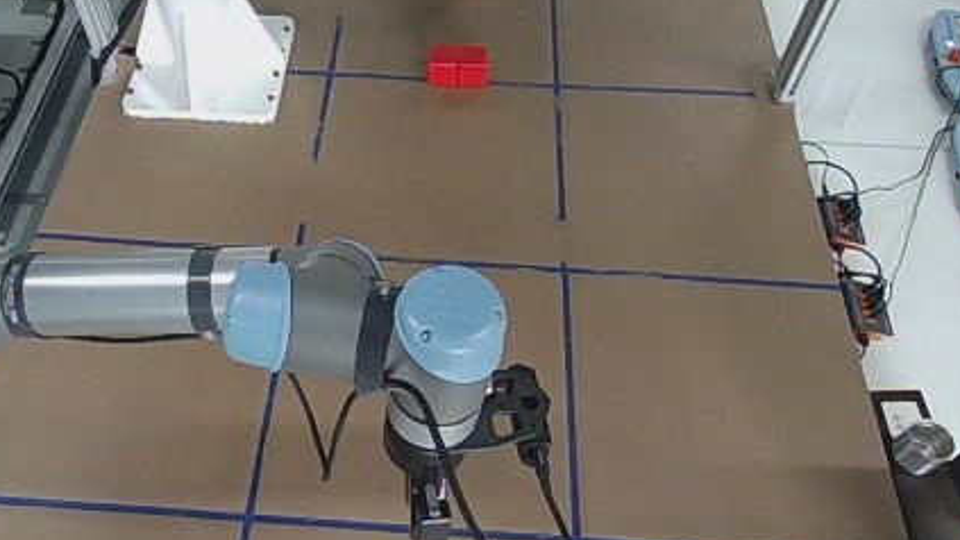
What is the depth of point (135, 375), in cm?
113.7
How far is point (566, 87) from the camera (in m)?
1.467
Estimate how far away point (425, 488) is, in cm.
72.0
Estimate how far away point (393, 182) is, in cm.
134.1
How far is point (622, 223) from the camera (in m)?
1.292
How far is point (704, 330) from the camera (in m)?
1.184
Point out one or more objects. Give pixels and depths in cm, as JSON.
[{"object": "metal cup", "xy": [920, 450], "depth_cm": 108.5}]
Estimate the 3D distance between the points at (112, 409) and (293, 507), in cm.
28.3
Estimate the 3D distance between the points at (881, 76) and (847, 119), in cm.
15.9
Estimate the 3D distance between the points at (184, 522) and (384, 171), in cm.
62.2
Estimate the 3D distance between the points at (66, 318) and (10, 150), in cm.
190.0
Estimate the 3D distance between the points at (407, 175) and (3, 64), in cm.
180.1
